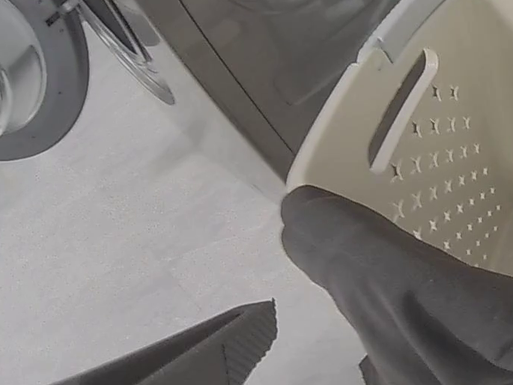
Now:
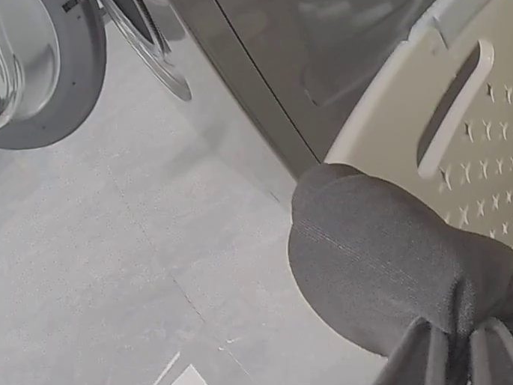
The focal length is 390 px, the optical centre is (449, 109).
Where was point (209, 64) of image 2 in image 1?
[187, 70]
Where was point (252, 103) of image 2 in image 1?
[232, 107]
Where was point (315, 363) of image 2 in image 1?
[303, 338]
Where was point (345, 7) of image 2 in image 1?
[311, 14]
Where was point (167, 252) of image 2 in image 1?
[159, 247]
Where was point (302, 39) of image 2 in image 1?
[273, 47]
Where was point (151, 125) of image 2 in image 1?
[134, 125]
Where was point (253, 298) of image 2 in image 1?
[243, 283]
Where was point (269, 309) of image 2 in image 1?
[259, 292]
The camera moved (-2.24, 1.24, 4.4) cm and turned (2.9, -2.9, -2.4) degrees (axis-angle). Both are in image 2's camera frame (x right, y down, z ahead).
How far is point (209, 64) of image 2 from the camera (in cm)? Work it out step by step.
Match in image 1: (187, 70)
Lens distortion: too large to triangulate
Depth ≈ 27.4 cm
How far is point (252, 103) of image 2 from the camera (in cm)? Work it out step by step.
Match in image 1: (232, 107)
Lens distortion: too large to triangulate
Depth ≈ 30.9 cm
